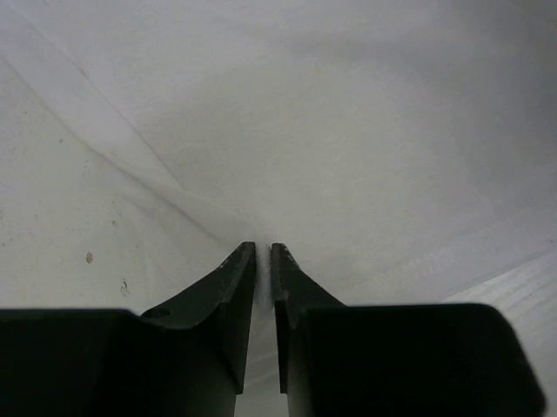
The distance between the lens and the spot at pixel (59,53) is 19.9 centimeters.
The spot at pixel (385,189) appears at a camera distance of 16.2 centimeters.
The camera depth at the spot at pixel (395,154) is 16.2 centimeters.
